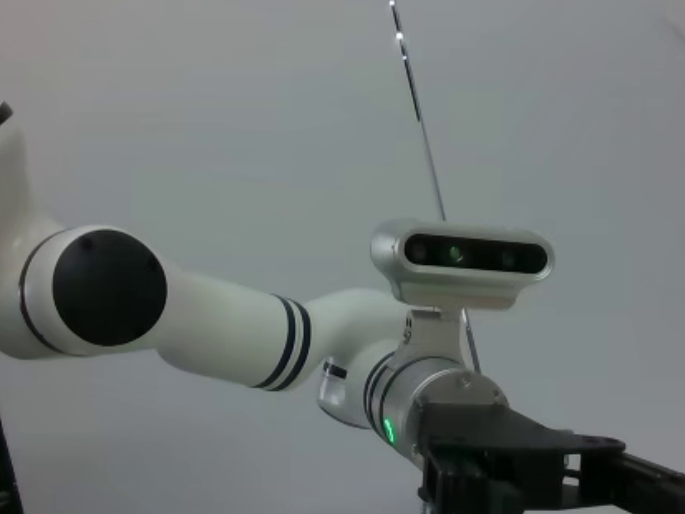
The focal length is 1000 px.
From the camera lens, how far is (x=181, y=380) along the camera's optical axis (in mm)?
883

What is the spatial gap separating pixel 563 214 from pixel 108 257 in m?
0.477

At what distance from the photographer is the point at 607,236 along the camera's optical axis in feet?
2.868

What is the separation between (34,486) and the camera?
88.9 centimetres

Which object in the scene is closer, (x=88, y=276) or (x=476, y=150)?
(x=88, y=276)

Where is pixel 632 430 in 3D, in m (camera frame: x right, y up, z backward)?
(0.258, -0.154, -0.882)

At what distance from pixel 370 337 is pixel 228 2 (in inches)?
15.40

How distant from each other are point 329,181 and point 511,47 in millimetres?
197

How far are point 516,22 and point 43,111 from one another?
0.412 meters

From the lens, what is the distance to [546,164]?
2.858 ft

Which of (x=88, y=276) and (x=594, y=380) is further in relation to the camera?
(x=594, y=380)

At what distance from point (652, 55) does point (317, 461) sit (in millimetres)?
460

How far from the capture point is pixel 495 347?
88.0cm

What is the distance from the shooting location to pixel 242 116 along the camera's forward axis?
0.873 metres

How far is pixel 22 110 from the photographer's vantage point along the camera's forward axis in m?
0.876

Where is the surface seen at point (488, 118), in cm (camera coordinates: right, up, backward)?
(12.7, 12.1, -86.9)

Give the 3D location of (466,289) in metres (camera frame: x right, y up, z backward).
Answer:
(0.069, -0.018, -0.552)

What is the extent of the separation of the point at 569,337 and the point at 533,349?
3.4 cm

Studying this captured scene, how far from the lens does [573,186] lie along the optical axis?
872mm

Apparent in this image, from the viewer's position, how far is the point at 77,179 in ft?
2.880
